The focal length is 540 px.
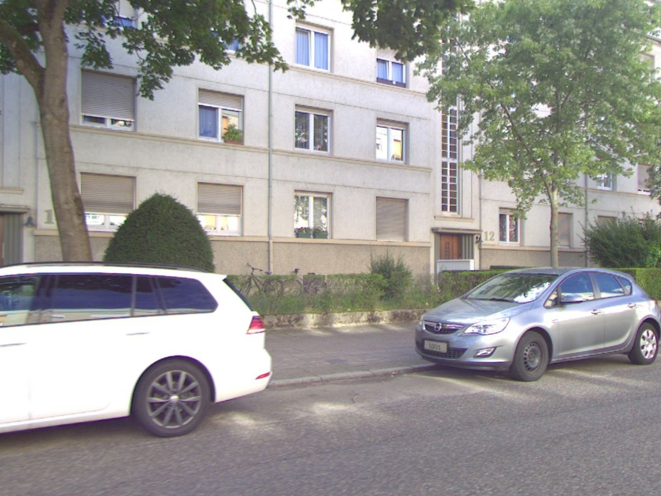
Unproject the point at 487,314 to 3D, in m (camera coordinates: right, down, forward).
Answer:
(2.08, 0.84, 7.23)

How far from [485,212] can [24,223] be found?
18.2 metres

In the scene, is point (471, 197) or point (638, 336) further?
point (471, 197)

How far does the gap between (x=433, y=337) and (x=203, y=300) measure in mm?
3544

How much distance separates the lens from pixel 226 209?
1925 centimetres

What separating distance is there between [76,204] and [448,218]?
57.5ft

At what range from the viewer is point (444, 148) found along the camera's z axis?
79.0 feet

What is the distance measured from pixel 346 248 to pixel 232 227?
4565mm

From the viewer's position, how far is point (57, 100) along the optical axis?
338 inches

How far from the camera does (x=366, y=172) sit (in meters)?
21.4

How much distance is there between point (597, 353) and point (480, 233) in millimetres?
15785

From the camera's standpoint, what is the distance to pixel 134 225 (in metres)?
12.2

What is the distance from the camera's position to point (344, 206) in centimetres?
2093

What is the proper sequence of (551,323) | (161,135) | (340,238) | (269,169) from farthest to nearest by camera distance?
(340,238) > (269,169) > (161,135) > (551,323)

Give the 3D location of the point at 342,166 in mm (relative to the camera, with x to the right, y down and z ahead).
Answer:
(465, -3004, 20886)

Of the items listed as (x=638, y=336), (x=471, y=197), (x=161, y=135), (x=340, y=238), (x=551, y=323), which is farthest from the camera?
(x=471, y=197)

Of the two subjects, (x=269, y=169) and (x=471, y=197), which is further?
(x=471, y=197)

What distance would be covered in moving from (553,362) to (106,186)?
13.9m

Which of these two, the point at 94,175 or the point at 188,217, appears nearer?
the point at 188,217

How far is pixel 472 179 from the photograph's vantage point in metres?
24.4

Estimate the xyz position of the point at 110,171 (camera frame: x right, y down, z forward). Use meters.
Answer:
(-6.81, -2.27, 16.93)

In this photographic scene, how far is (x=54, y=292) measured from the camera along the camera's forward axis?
14.6 ft

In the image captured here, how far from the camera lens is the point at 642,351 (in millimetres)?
8514
